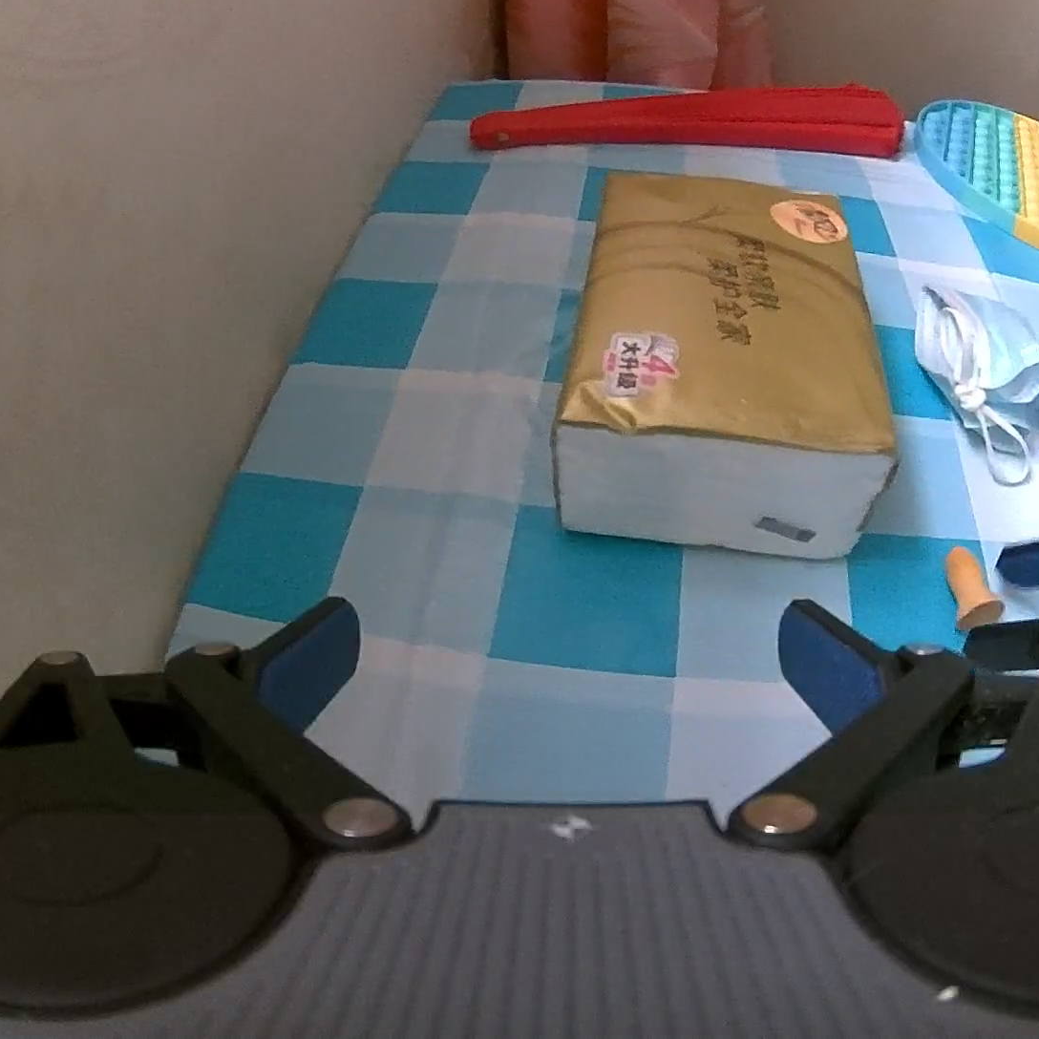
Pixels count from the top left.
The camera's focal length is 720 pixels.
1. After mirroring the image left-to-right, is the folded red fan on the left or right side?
left
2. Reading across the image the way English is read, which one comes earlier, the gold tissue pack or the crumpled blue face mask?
the gold tissue pack
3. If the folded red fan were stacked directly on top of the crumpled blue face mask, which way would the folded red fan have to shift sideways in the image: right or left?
right
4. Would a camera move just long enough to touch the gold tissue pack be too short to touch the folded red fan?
yes
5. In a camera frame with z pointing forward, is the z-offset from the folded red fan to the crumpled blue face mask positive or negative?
negative
